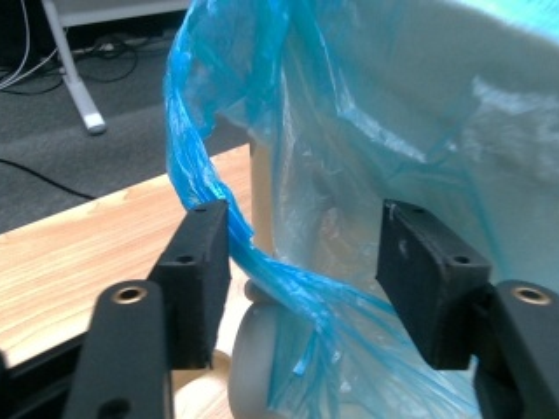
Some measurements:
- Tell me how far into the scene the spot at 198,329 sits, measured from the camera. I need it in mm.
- about 72 mm
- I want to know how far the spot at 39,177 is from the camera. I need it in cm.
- about 124.6 cm
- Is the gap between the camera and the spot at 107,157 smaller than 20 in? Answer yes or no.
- no
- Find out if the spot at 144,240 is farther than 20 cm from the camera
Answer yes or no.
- yes
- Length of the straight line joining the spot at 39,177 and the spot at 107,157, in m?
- about 0.226 m
